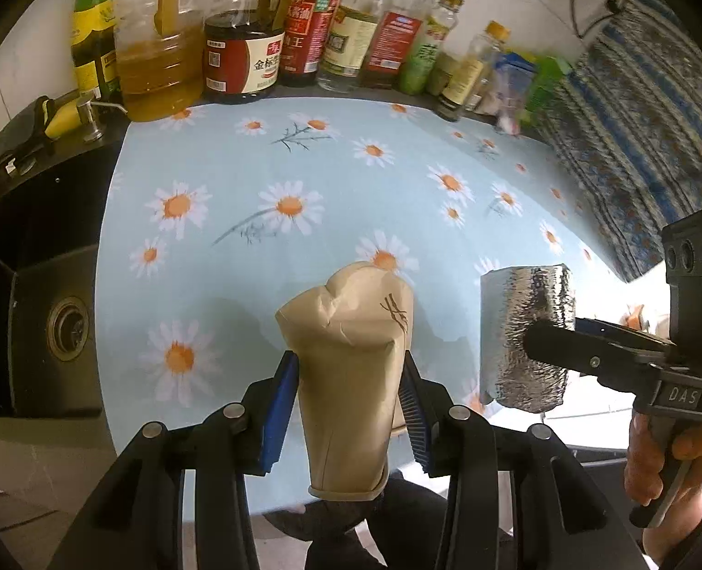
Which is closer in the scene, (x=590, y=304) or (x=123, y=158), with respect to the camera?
(x=123, y=158)

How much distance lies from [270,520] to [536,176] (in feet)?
2.645

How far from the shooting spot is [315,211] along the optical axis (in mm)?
250

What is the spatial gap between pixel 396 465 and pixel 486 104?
1.976ft

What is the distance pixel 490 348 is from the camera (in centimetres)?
14.7

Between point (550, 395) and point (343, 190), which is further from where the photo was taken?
point (343, 190)

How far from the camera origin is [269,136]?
0.274m

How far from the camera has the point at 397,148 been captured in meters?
0.322

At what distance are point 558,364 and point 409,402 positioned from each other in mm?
81

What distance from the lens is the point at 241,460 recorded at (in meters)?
0.061

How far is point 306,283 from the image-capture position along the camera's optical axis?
222mm

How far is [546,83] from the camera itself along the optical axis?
0.394m

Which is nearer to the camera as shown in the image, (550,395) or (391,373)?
(391,373)

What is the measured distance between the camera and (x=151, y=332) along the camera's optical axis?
171mm

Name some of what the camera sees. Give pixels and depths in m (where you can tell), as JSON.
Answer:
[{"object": "drain", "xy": [68, 328]}, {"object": "patterned blue fabric", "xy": [624, 133]}, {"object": "crushed tan paper cup", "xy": [348, 377], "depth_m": 0.096}, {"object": "light blue daisy-print cloth", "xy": [302, 179], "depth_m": 0.261}, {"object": "foil bag", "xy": [508, 364], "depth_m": 0.130}]

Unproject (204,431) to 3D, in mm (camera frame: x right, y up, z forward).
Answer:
(-41, -41, 64)

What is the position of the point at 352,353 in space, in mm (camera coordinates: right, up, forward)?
(0, -23, 95)

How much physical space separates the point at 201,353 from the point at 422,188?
276mm
